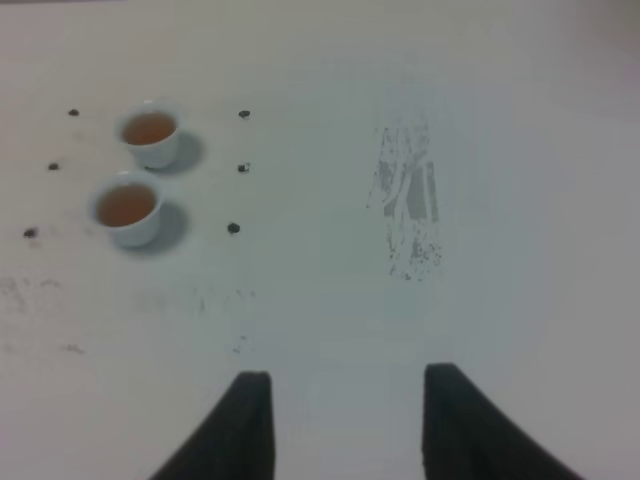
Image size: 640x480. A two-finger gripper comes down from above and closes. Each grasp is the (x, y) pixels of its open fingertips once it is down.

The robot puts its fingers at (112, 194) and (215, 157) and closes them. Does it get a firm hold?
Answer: No

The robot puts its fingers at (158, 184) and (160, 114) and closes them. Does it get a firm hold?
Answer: Yes

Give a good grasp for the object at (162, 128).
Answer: [[109, 160], [200, 135]]

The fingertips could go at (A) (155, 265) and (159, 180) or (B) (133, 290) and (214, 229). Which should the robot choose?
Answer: A

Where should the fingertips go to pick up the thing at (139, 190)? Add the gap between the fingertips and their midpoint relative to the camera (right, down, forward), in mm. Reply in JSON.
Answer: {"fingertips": [[83, 242], [183, 204]], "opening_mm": 80, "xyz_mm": [-143, -17, 472]}

